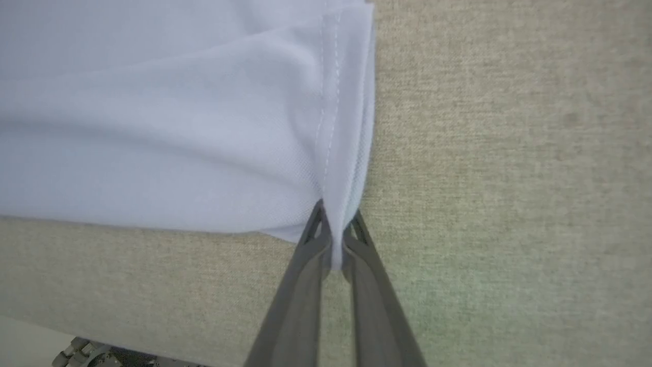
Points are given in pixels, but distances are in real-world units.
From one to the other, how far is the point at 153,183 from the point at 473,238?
14.1cm

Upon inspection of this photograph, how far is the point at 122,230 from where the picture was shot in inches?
4.89

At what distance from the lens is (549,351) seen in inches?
3.36

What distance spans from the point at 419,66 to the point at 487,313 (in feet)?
0.31

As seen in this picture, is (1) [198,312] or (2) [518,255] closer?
(2) [518,255]

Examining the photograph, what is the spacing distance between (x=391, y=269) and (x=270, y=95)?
0.09m

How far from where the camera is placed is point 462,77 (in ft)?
0.31

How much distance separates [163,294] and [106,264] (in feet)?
0.12

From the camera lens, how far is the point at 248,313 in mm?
111

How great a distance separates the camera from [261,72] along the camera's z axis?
10.1 centimetres

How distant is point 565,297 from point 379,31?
4.69 inches

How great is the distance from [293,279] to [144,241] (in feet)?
0.32

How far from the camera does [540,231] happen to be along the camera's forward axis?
3.41 inches

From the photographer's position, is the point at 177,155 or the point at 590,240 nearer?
the point at 590,240

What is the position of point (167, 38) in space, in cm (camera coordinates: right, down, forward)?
(-7.3, -6.6, 11.2)

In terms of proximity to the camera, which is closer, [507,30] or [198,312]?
[507,30]

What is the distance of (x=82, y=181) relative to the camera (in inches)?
5.03

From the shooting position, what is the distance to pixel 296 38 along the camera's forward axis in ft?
0.32

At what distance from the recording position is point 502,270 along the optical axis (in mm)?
89

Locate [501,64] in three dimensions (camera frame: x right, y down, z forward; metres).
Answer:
(0.064, -0.043, 0.091)

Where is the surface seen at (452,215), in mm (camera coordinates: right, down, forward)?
(46, 12, 92)
